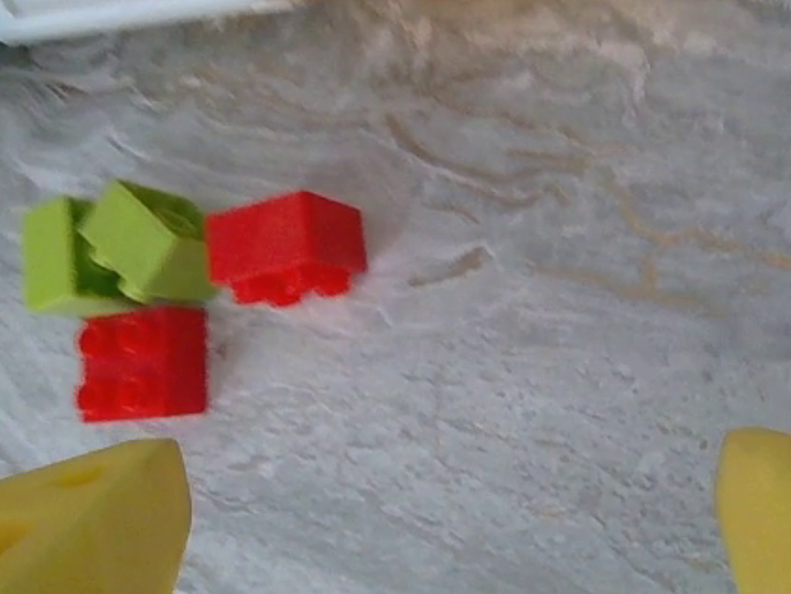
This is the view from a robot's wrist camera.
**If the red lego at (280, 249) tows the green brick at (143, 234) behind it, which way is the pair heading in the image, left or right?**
right

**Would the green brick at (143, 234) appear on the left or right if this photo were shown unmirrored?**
left

